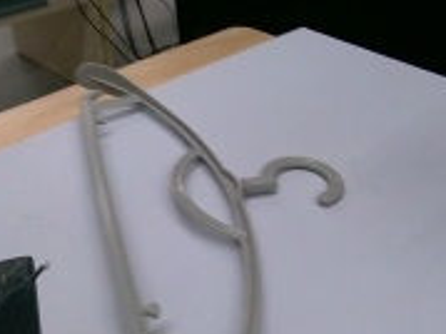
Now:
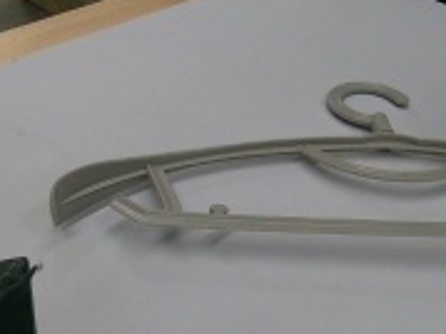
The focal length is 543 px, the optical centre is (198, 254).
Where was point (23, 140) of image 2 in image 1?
[32, 223]
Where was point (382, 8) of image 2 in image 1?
[367, 76]
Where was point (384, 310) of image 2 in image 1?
out of view
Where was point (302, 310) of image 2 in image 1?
out of view
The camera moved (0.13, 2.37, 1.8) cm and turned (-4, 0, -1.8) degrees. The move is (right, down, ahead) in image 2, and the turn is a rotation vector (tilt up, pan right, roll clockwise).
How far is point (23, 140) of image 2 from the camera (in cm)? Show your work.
In image 1: (32, 223)
Lens distortion: small
Corrected for the turn = (32, 223) rotated by (4, 0, 1.8) degrees = (33, 180)
Shift in y = 180 - 140 = 40 px
Pixels from centre = 180 - 254 = -74 px
Depth = (focal length * move down - pixels from centre * move ahead) / shift = (543 * 2.37 - (-74) * 1.8) / 40 = (1286.91 - (-133.2)) / 40 = 1420.11 / 40 = 35.5 cm
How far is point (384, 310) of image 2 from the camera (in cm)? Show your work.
In image 1: out of view, so can't triangulate
Depth by eye ~ 27.4 cm
